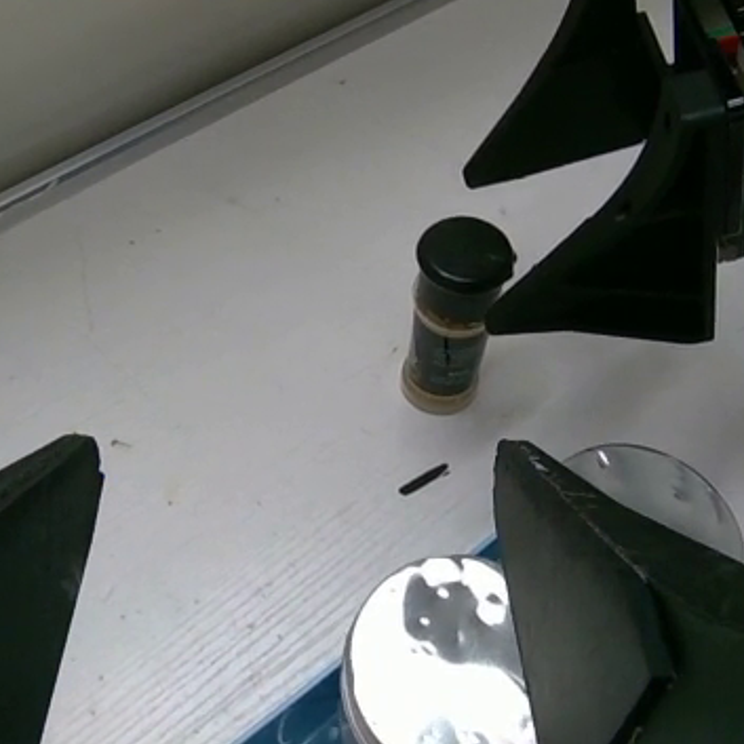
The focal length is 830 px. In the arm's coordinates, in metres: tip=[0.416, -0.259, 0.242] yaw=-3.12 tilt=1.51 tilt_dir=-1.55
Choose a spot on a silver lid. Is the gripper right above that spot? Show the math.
Silver lid: pixel (433, 677)
Where the gripper would land: (301, 697)
Offset right in the image ≈ 0.034 m
Offset up in the image ≈ -0.018 m (measured parallel to the ground, though from here the point appears above the landing spot)
Image right, in the arm's axes = (cos(yaw), sin(yaw)) = (cos(-3.12), sin(-3.12)) = (-1.000, -0.022)
Image up, in the arm's axes = (-sin(yaw), cos(yaw)) = (0.022, -1.000)
Move = offset right × image right + offset up × image up = 0.034 × (-1.000, -0.022) + (-0.018) × (0.022, -1.000) = (-0.034, 0.017) m
New position = tip + move = (0.416, -0.259) + (-0.034, 0.017) = (0.382, -0.242) m
Distance to move = √((-0.034)² + 0.017²) = 0.038 m
Lined up (within 0.02 m)? 0.038 ≥ 0.02, so no
